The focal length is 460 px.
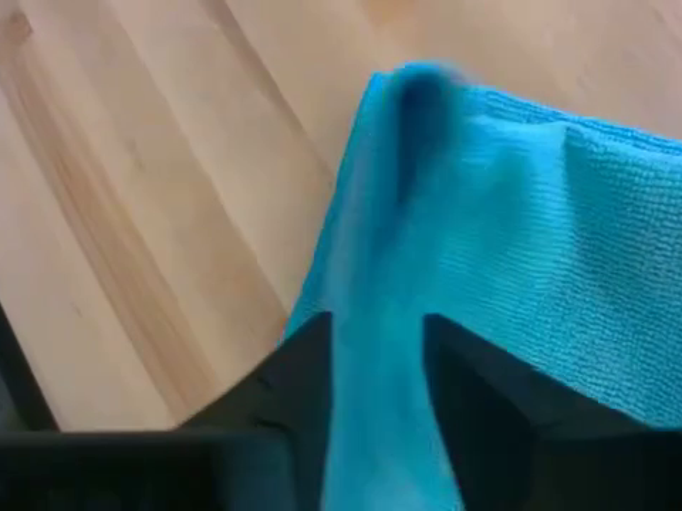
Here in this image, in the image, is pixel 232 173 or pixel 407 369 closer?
pixel 407 369

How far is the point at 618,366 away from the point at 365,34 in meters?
0.142

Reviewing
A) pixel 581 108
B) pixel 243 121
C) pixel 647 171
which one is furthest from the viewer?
pixel 243 121

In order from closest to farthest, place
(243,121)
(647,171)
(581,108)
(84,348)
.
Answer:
(647,171), (581,108), (243,121), (84,348)

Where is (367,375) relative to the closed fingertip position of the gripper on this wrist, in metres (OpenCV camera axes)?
(-0.003, 0.023, 0.051)

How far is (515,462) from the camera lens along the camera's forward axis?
0.065 metres

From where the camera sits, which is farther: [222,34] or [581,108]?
[222,34]

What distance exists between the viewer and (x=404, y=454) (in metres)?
0.160

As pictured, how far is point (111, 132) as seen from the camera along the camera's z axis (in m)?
0.216

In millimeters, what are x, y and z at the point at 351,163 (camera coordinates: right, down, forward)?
(4, -32, 161)

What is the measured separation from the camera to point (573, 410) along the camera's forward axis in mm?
63

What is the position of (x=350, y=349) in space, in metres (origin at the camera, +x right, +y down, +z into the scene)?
(0.003, 0.033, 0.161)

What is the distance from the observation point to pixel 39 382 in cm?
23.5

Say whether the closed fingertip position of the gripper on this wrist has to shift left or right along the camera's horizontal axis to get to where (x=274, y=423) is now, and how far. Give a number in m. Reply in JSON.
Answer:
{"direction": "left", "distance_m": 0.020}

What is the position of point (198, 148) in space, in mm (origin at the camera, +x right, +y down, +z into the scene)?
(-61, -46, 199)

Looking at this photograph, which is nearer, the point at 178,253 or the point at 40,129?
the point at 178,253

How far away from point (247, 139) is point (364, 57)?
0.057 meters

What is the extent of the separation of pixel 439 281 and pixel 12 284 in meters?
0.221

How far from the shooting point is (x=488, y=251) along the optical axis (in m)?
0.146

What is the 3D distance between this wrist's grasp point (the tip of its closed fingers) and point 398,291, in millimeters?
52

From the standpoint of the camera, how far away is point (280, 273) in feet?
0.616

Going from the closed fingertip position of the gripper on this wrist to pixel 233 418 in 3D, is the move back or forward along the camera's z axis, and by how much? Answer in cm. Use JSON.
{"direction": "back", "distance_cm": 5.0}

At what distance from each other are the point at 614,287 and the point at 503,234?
0.114 ft

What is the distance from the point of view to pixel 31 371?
0.777 ft

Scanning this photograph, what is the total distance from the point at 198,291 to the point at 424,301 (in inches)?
3.95

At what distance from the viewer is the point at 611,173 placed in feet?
0.422

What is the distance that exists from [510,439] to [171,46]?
206 mm
